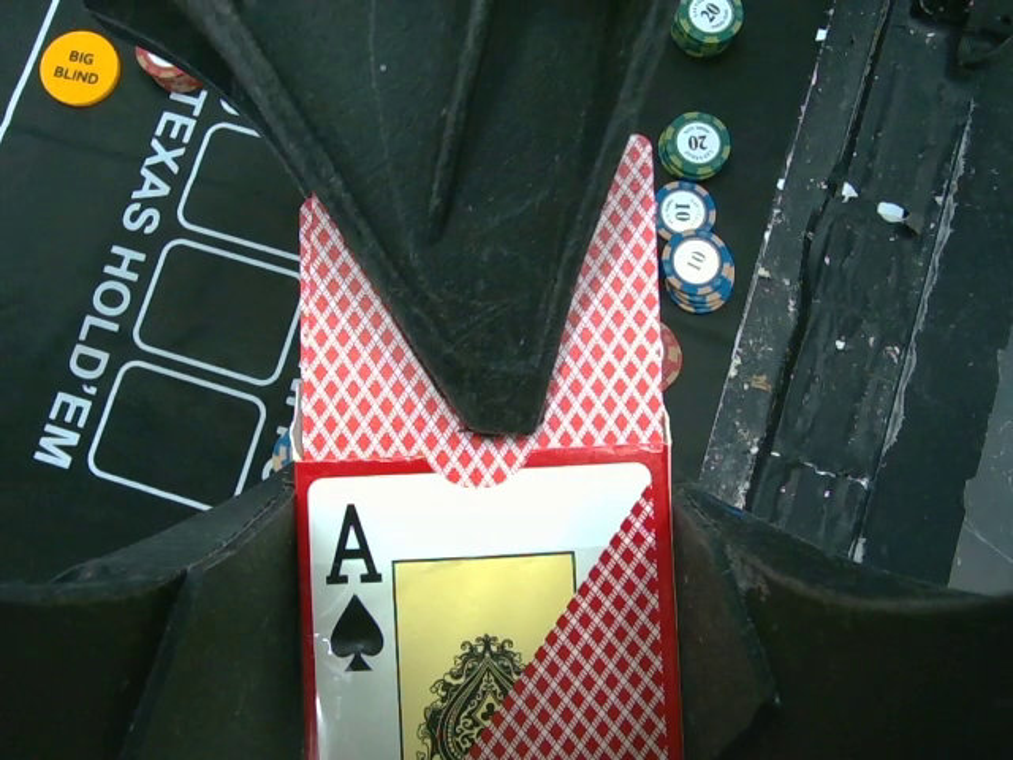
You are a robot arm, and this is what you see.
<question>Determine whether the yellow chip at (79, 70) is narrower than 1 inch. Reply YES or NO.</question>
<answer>NO</answer>
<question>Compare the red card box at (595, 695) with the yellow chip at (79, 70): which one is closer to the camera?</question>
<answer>the red card box</answer>
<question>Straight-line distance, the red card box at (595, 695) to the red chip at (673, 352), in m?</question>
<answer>0.330 metres</answer>
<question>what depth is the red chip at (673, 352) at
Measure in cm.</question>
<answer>35.9 centimetres</answer>
